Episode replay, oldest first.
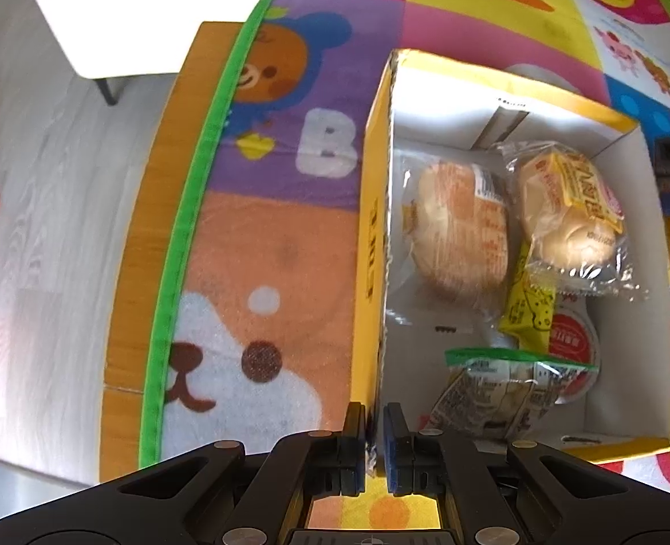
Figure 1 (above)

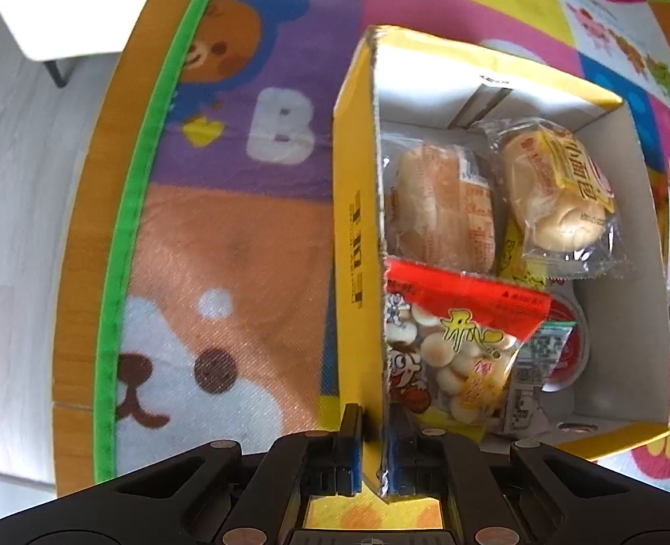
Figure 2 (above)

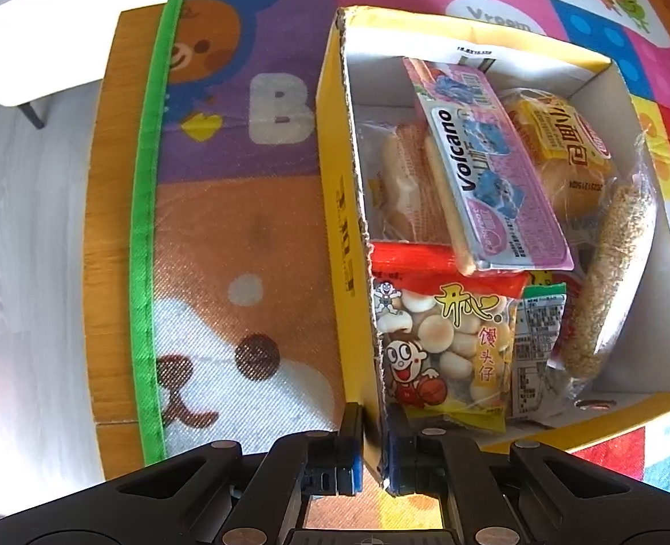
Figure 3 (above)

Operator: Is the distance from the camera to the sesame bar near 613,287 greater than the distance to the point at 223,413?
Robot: No.
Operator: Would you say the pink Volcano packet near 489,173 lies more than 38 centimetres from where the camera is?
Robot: No.
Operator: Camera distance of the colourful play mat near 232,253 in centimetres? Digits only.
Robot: 20.1
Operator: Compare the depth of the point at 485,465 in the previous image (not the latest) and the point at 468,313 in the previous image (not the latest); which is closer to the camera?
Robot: point at 485,465 in the previous image (not the latest)
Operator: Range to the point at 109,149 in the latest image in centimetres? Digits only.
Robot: 20.7
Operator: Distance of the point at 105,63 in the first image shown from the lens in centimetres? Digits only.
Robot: 61.7
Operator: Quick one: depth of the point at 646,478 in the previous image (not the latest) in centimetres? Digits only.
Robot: 22.7
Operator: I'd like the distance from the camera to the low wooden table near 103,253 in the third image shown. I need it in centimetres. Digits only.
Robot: 19.6
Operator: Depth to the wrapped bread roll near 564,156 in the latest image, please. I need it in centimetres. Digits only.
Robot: 16.5
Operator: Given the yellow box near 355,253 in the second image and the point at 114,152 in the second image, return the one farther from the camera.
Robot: point at 114,152 in the second image
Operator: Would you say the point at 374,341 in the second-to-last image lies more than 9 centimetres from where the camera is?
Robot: Yes.
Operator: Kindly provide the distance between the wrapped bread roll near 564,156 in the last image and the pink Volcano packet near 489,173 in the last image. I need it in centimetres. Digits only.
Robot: 4.7
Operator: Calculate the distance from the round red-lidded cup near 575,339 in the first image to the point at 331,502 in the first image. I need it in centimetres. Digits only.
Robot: 16.1
